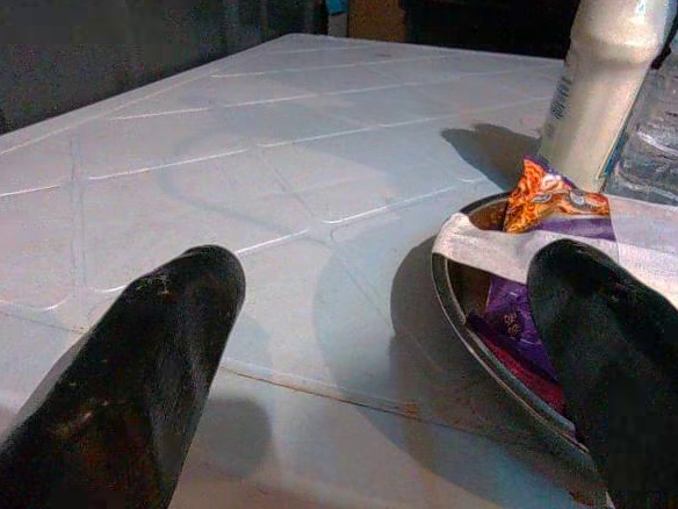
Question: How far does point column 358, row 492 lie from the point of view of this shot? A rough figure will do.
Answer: 13 centimetres

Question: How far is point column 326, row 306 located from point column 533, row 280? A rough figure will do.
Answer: 10 centimetres

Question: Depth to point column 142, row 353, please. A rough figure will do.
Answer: 6 centimetres

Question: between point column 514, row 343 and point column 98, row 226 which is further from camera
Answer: Point column 98, row 226

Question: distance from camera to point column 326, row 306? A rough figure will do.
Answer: 19 centimetres

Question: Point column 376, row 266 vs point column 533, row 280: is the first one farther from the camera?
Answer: Yes

